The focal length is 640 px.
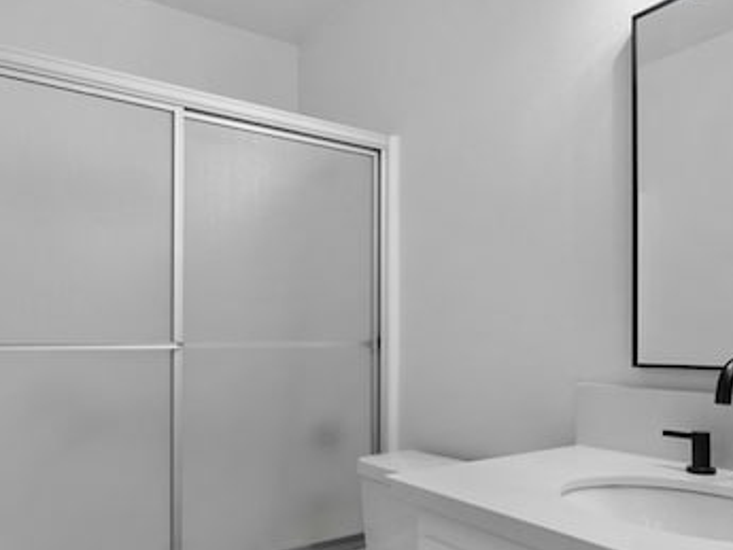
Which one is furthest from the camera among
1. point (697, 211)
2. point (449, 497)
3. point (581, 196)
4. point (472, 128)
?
point (472, 128)

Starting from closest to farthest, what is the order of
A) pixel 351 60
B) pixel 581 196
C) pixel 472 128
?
pixel 581 196, pixel 472 128, pixel 351 60

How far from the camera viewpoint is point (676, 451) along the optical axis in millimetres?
1289

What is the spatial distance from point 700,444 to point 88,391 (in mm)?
1529

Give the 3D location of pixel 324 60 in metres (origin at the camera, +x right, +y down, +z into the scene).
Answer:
(-0.17, -0.89, 2.82)

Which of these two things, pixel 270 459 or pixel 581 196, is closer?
pixel 581 196

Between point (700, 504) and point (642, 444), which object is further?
point (642, 444)

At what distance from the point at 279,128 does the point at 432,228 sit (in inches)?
23.7

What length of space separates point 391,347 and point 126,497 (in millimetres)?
993

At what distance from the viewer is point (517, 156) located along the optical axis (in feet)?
5.99

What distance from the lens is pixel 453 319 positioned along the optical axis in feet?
6.66

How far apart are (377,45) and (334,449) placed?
1484mm

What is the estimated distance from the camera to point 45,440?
1.70 m

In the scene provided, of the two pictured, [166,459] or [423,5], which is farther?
[423,5]

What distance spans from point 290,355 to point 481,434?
2.22ft

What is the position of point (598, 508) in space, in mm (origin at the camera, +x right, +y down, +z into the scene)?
(439, 442, 1153)

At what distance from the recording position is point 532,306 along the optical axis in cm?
174

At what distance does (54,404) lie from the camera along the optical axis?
1722mm

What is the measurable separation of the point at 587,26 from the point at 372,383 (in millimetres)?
1294

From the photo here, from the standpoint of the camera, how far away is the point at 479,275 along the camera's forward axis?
1935 mm

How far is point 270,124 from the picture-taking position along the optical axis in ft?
7.09

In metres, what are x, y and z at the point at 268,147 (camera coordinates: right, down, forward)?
(-0.32, -0.41, 2.17)

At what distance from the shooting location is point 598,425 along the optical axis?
146cm
